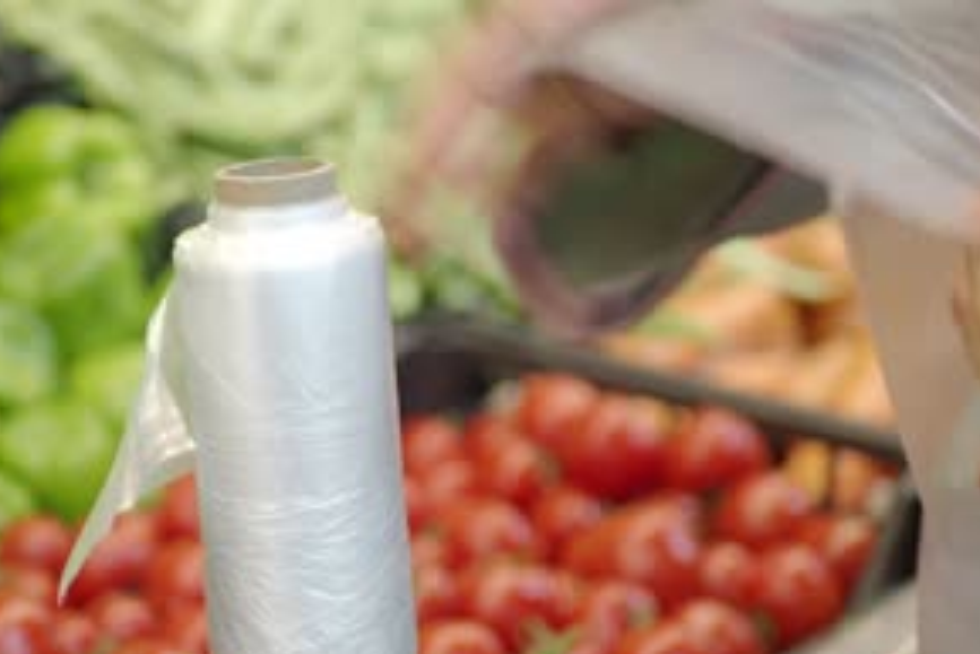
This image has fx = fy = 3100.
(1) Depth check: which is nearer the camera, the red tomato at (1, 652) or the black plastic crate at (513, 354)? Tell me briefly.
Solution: The red tomato is in front.
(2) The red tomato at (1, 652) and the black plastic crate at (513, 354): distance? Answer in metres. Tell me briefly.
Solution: Around 0.52 metres.
